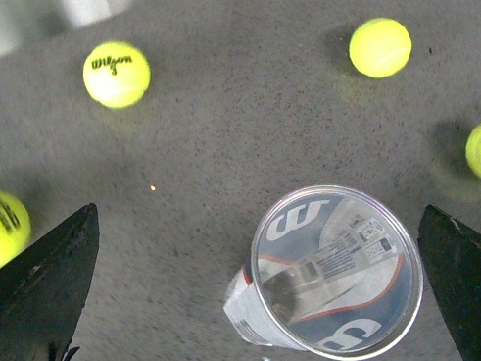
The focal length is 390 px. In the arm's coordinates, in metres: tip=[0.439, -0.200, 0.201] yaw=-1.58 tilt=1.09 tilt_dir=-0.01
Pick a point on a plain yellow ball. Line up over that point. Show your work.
Plain yellow ball: pixel (380, 45)
Where the gripper would land: (220, 339)
Gap right in the image ≈ 0.169 m
Gap up in the image ≈ 0.283 m
Image right, in the arm's axes = (cos(yaw), sin(yaw)) = (cos(-1.58), sin(-1.58)) = (-0.009, -1.000)
Image up, in the arm's axes = (-sin(yaw), cos(yaw)) = (1.000, -0.009)
Move = gap right × image right + gap up × image up = 0.169 × (-0.009, -1.000) + 0.283 × (1.000, -0.009) = (0.281, -0.172) m
New position = tip + move = (0.439, -0.200) + (0.281, -0.172) = (0.720, -0.372) m
Distance to move = √(0.281² + (-0.172)²) = 0.329 m
Lined up already (within 0.02 m)? 0.329 ≥ 0.02, so no
